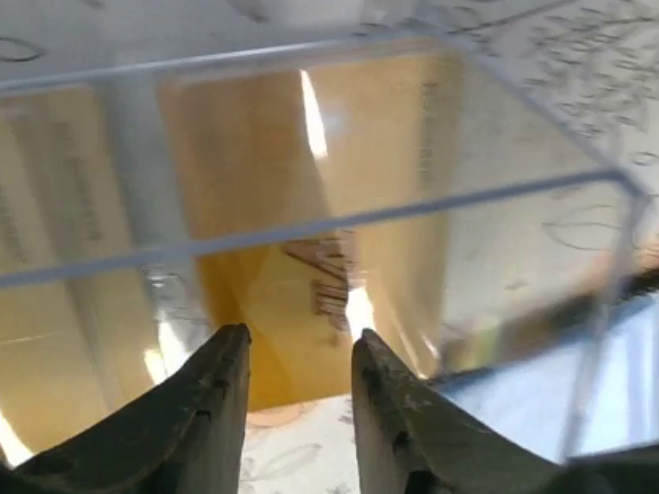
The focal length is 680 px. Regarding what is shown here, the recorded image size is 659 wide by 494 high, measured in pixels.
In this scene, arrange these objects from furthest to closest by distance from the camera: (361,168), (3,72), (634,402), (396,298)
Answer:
(634,402) > (396,298) > (361,168) > (3,72)

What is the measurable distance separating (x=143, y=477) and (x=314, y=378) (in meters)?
0.10

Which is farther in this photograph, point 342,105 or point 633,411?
point 633,411

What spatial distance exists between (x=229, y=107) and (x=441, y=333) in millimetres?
86

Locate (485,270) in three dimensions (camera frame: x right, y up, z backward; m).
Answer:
(0.040, -0.006, -0.174)

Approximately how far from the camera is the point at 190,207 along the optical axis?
5.46 inches

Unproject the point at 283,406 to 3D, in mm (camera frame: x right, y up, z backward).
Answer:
(-12, -40, -170)

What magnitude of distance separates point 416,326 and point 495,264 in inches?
1.01

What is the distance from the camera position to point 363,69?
0.13 metres

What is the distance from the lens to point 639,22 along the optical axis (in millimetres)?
143

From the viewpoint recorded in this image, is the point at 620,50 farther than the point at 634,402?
No

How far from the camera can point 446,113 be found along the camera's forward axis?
0.472 ft

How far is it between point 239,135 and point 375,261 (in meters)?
0.04

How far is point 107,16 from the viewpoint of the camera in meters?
0.12

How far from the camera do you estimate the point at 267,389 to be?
0.540 ft

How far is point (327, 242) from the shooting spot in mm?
149

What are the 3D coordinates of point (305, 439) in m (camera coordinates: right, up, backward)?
(-0.007, -0.056, -0.196)

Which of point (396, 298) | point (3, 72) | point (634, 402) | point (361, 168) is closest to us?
point (3, 72)

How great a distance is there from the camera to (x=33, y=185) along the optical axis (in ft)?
0.41

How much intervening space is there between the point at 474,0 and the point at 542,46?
19 mm

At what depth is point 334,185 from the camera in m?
0.14
